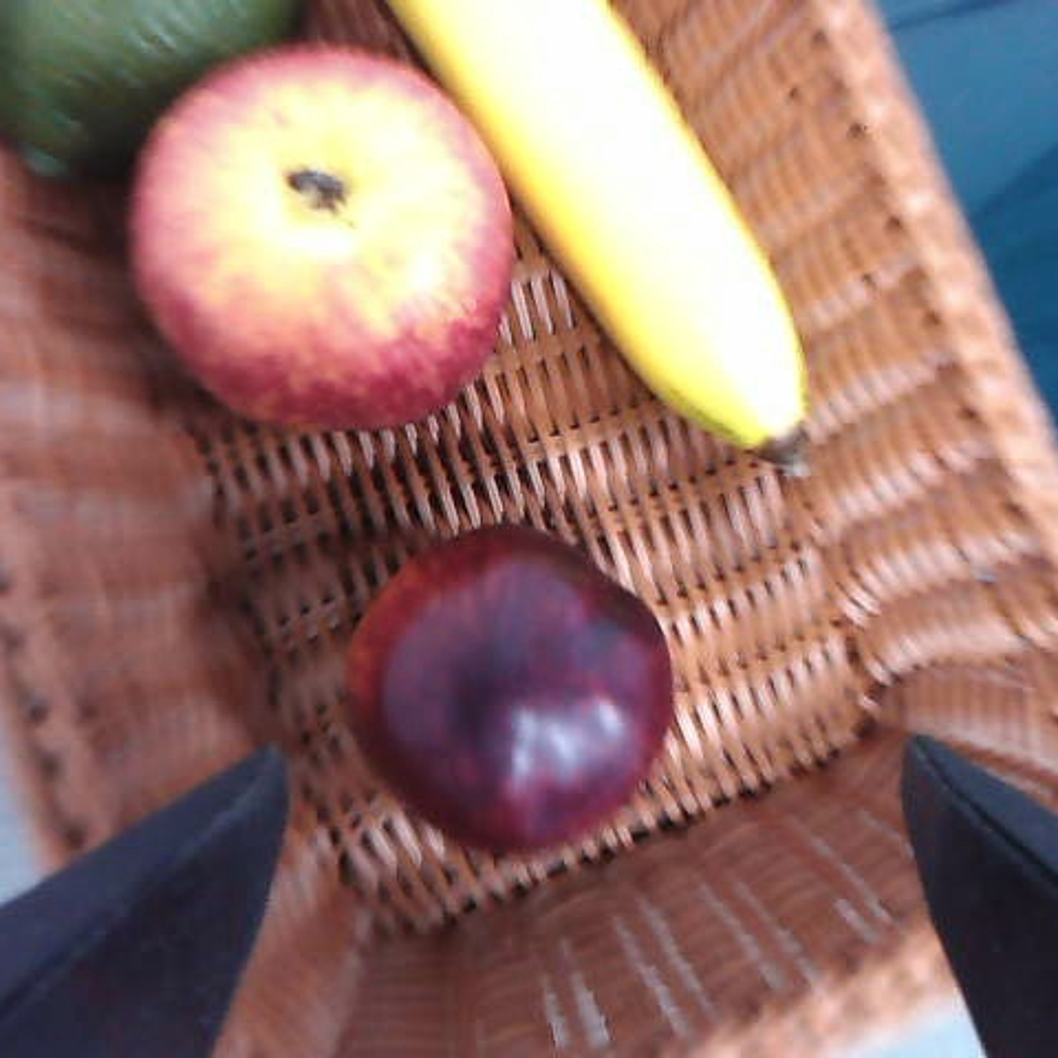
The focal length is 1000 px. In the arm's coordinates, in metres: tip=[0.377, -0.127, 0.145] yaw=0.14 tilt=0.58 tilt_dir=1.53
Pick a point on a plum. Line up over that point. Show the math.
Plum: at (510, 686)
Spot straight below the gripper: (572, 764)
Gap right in the image ≈ -0.011 m
Gap up in the image ≈ 0.013 m
Image right, in the arm's axes = (cos(yaw), sin(yaw)) = (cos(0.14), sin(0.14)) = (0.990, 0.140)
Image up, in the arm's axes = (-sin(yaw), cos(yaw)) = (-0.140, 0.990)
Move = gap right · image right + gap up · image up = -0.011 · (0.990, 0.140) + 0.013 · (-0.140, 0.990) = (-0.013, 0.011) m
Goal = tip + move = (0.377, -0.127) + (-0.013, 0.011) = (0.364, -0.116) m
Distance to move = √((-0.013)² + 0.011²) = 0.017 m
Lined up to begin with (within 0.02 m)? 0.017 < 0.02, so yes
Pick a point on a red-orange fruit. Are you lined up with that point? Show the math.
Red-orange fruit: at (320, 234)
Spot straight below the gripper: (572, 764)
Gap right in the image ≈ -0.045 m
Gap up in the image ≈ 0.089 m
Image right, in the arm's axes = (cos(yaw), sin(yaw)) = (cos(0.14), sin(0.14)) = (0.990, 0.140)
Image up, in the arm's axes = (-sin(yaw), cos(yaw)) = (-0.140, 0.990)
Move = gap right · image right + gap up · image up = -0.045 · (0.990, 0.140) + 0.089 · (-0.140, 0.990) = (-0.057, 0.082) m
Goal = tip + move = (0.377, -0.127) + (-0.057, 0.082) = (0.320, -0.045) m
Distance to move = √((-0.057)² + 0.082²) = 0.100 m
Lined up (within 0.02 m)? 0.100 ≥ 0.02, so no
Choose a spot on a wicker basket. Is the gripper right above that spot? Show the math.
Wicker basket: at (913, 618)
Spot straight below the gripper: (572, 764)
Gap right in the image ≈ 0.080 m
Gap up in the image ≈ 0.031 m
Image right, in the arm's axes = (cos(yaw), sin(yaw)) = (cos(0.14), sin(0.14)) = (0.990, 0.140)
Image up, in the arm's axes = (-sin(yaw), cos(yaw)) = (-0.140, 0.990)
Move = gap right · image right + gap up · image up = 0.080 · (0.990, 0.140) + 0.031 · (-0.140, 0.990) = (0.075, 0.042) m
Goal = tip + move = (0.377, -0.127) + (0.075, 0.042) = (0.452, -0.085) m
Distance to move = √(0.075² + 0.042²) = 0.086 m
Lined up (within 0.02 m)? 0.086 ≥ 0.02, so no
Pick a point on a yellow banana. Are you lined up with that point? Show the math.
Yellow banana: at (616, 199)
Spot straight below the gripper: (572, 764)
Gap right in the image ≈ 0.010 m
Gap up in the image ≈ 0.115 m
Image right, in the arm's axes = (cos(yaw), sin(yaw)) = (cos(0.14), sin(0.14)) = (0.990, 0.140)
Image up, in the arm's axes = (-sin(yaw), cos(yaw)) = (-0.140, 0.990)
Move = gap right · image right + gap up · image up = 0.010 · (0.990, 0.140) + 0.115 · (-0.140, 0.990) = (-0.006, 0.115) m
Goal = tip + move = (0.377, -0.127) + (-0.006, 0.115) = (0.371, -0.012) m
Distance to move = √((-0.006)² + 0.115²) = 0.115 m
Lined up (within 0.02 m)? 0.115 ≥ 0.02, so no
